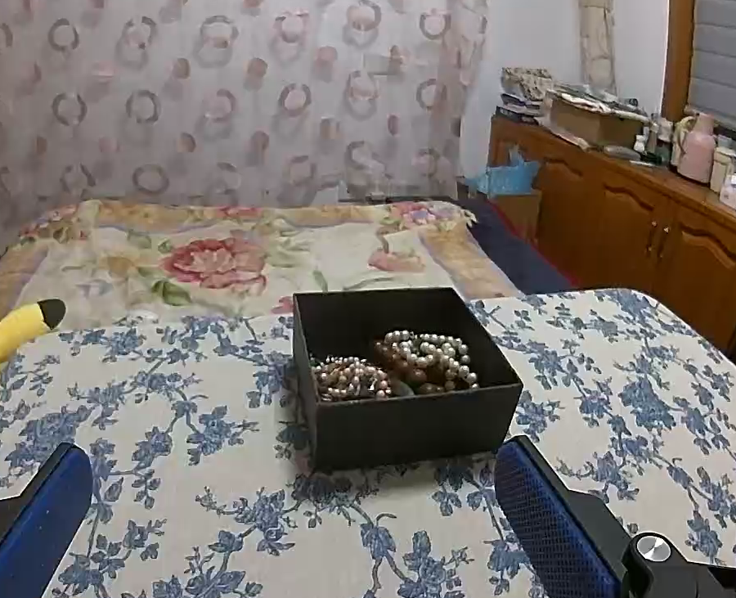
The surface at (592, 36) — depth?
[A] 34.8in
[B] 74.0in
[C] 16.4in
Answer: B
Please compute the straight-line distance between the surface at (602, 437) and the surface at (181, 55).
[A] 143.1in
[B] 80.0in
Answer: B
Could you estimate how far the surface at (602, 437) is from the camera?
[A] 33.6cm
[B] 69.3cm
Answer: A
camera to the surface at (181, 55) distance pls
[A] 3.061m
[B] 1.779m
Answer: B
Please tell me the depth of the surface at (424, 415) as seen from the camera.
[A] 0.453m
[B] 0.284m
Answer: B
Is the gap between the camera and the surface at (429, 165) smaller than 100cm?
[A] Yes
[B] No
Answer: B
